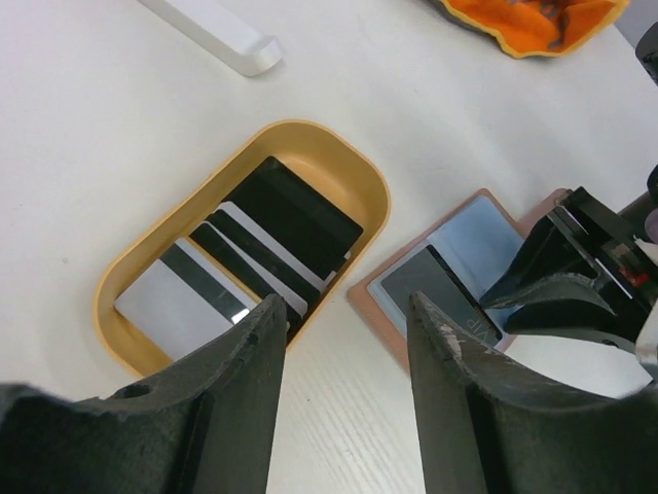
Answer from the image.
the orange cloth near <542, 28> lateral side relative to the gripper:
right
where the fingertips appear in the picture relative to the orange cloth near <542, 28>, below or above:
below
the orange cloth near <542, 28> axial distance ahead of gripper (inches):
15.0
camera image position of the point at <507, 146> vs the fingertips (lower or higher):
higher
